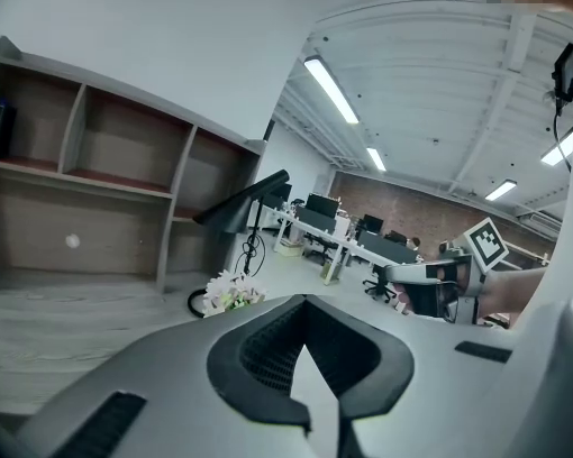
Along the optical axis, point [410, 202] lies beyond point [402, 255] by 6ft.
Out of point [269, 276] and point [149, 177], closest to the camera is point [149, 177].
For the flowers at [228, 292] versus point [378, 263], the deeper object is point [378, 263].
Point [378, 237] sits 7ft from the camera.
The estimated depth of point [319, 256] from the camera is 13ft.
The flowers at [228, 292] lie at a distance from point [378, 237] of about 7ft.
